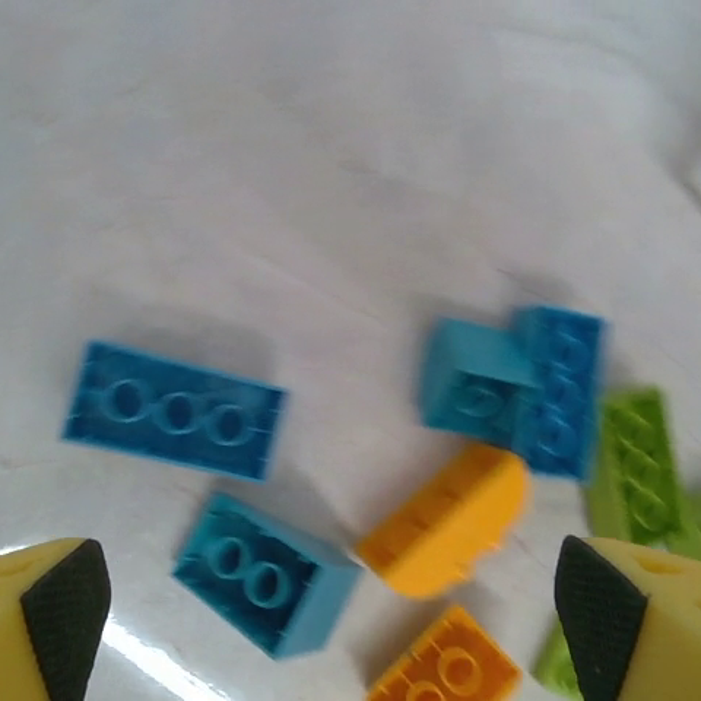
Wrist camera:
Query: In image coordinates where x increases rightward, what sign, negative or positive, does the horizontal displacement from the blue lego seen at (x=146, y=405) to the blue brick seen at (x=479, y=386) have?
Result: positive
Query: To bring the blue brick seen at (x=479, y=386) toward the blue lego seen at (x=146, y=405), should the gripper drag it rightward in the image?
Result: no
